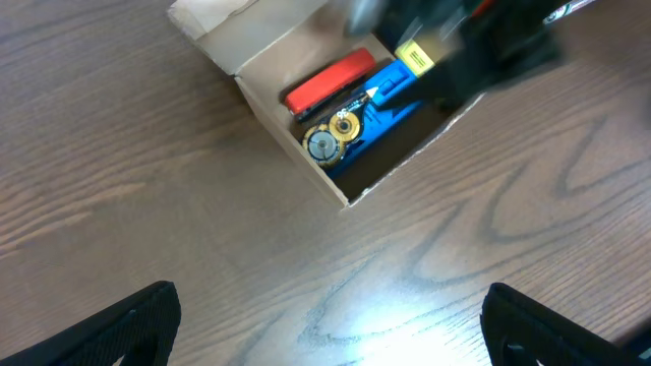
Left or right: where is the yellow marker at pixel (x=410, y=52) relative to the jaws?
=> Should be right.
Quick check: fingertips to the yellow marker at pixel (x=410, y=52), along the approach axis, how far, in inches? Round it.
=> 12 in or so.
